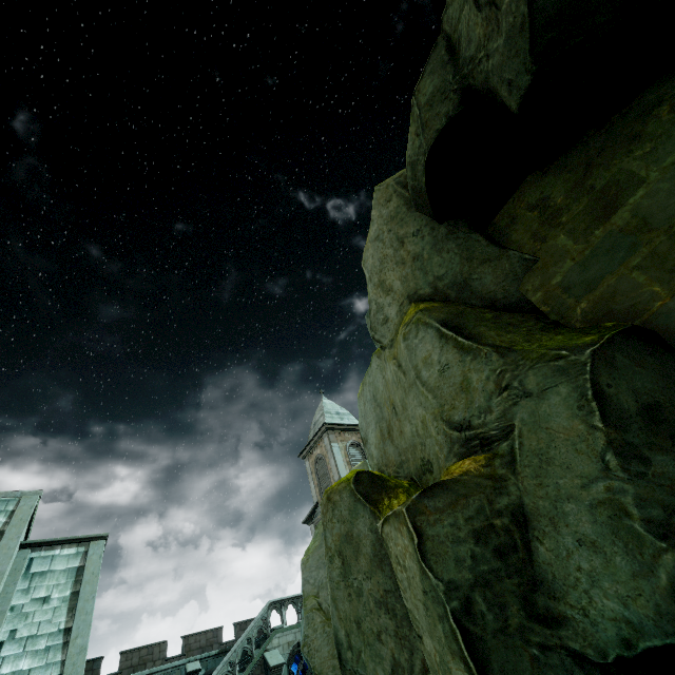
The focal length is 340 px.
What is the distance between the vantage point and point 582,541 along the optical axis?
239cm

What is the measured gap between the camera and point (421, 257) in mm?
5438

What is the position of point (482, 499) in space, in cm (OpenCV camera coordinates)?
(121, 135, 281)

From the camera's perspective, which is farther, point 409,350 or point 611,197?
point 409,350

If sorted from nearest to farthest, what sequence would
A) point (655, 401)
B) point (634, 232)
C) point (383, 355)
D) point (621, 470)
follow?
point (621, 470)
point (655, 401)
point (634, 232)
point (383, 355)

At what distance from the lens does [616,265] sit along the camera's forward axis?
3.40m

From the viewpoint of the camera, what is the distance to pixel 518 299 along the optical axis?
4.23m

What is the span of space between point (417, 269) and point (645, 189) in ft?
9.21

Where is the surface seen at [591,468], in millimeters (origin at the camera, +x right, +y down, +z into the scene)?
(1902, 985, 2531)

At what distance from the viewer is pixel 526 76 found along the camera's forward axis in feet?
11.0

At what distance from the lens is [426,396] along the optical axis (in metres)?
4.15

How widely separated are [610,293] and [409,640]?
407cm

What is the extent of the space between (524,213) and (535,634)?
14.1 ft

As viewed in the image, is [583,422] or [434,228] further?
[434,228]

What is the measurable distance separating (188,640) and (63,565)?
9.18 metres

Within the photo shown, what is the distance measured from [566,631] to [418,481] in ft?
7.29

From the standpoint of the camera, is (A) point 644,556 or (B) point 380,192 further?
(B) point 380,192

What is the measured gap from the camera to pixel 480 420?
3.28 metres

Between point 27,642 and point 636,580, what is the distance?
21086 millimetres

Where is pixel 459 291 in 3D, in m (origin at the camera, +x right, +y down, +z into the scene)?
(1.75, -0.66, 4.85)

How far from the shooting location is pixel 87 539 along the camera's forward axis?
17844 mm

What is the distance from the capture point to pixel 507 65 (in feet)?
11.3

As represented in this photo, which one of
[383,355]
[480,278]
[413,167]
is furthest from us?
[383,355]
